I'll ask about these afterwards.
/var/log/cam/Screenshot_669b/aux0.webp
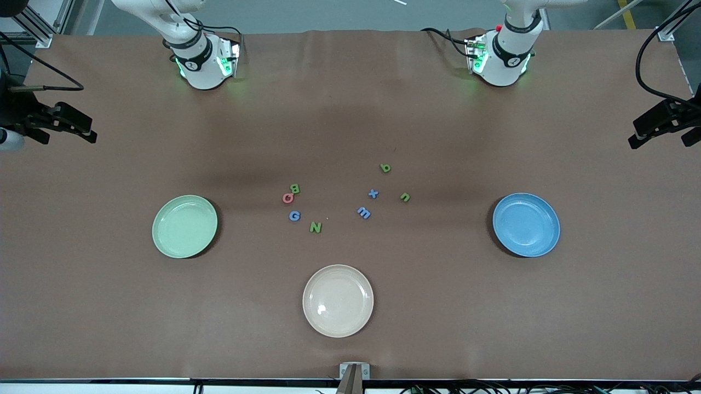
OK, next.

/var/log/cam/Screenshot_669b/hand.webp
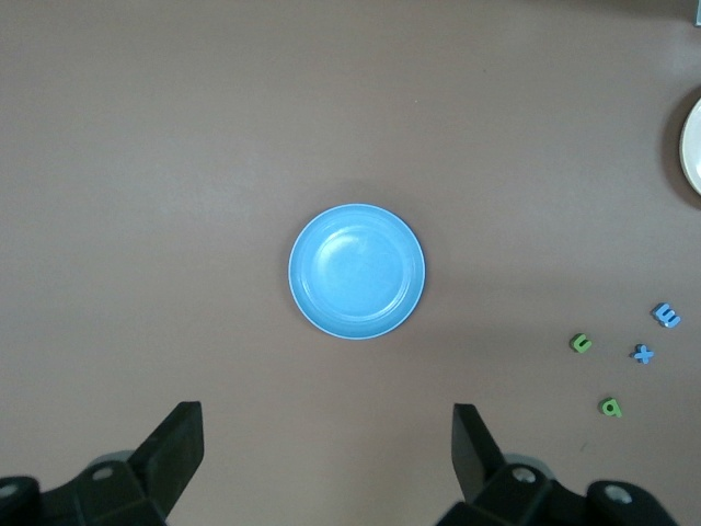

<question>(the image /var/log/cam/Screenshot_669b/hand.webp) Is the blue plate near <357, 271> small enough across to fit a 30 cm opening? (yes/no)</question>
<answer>Yes.</answer>
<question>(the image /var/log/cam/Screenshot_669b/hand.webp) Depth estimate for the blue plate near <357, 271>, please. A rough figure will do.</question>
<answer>65 cm.</answer>
